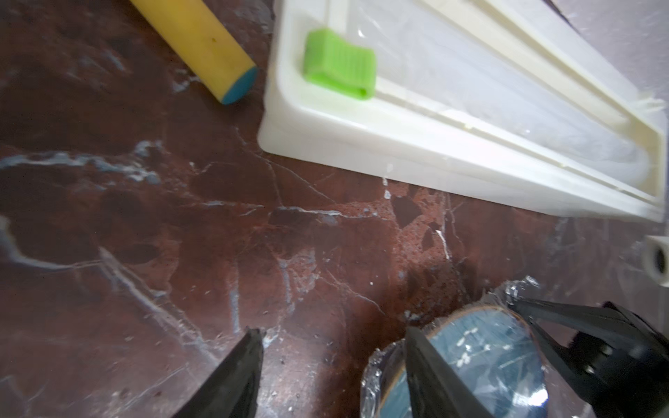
- the plastic wrap at pixel [482, 338] ahead of fingertips along the approach axis: 2 inches.
- the plastic wrap at pixel [482, 338] lateral offset from jaws: Right: 4 inches.
- three-part TCP move to the yellow handle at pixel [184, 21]: Left: 2 inches, up: 4 inches and forward: 2 inches.
